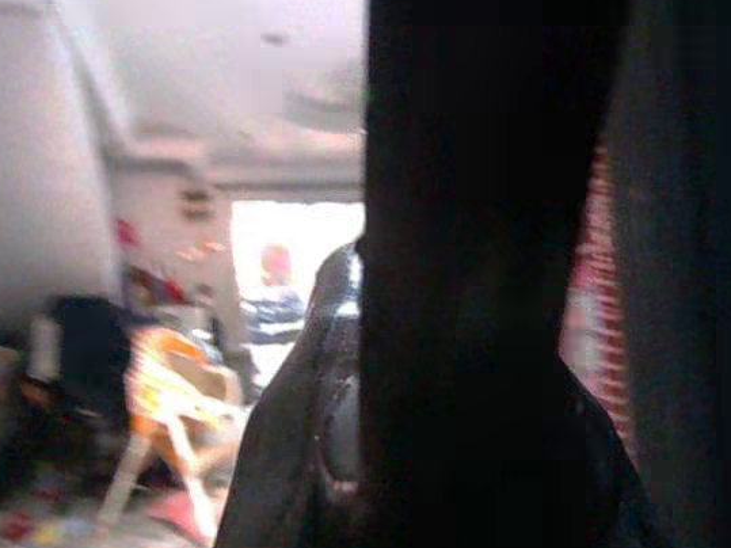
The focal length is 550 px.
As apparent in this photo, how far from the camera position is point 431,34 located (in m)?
0.063

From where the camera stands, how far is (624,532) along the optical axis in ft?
0.207

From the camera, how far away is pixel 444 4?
0.062 m

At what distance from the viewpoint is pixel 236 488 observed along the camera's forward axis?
0.205 ft

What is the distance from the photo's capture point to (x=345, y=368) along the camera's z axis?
6.2cm

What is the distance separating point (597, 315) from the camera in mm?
644
